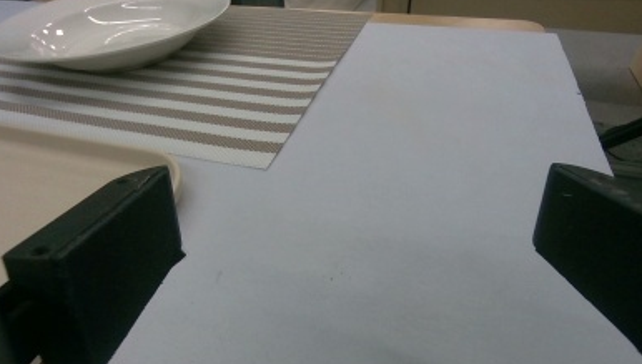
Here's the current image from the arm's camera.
Question: Determine whether the spot at pixel 301,334 or the spot at pixel 308,255 is closer to the camera.
Answer: spot at pixel 301,334

Question: Is the spot at pixel 494,54 located more distant from the camera compared to the spot at pixel 416,135? Write 1 for yes and 0 for no.
Answer: 1

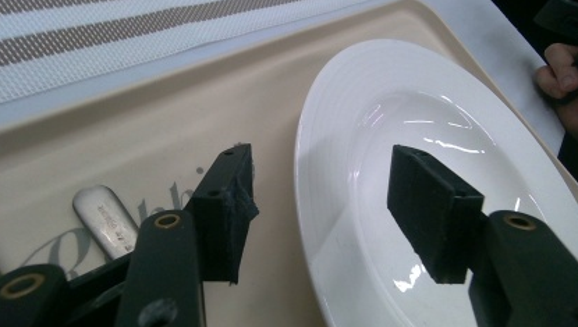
Question: Determine whether the spot at pixel 78,21 or the spot at pixel 564,157 is closer to the camera.
Answer: spot at pixel 78,21

Question: Is the spot at pixel 373,61 located more distant from the camera compared to the spot at pixel 347,105? Write 1 for yes and 0 for no.
Answer: 1

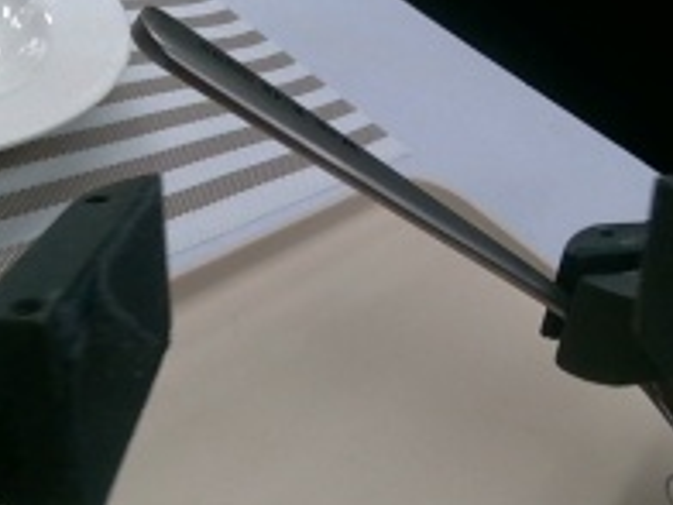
Question: Determine whether the spot at pixel 437,139 or the spot at pixel 475,389 is closer to the camera.
Answer: spot at pixel 475,389

Question: Is the spot at pixel 575,383 located more distant from the camera compared to the spot at pixel 588,238? Write 1 for yes and 0 for no.
Answer: 1

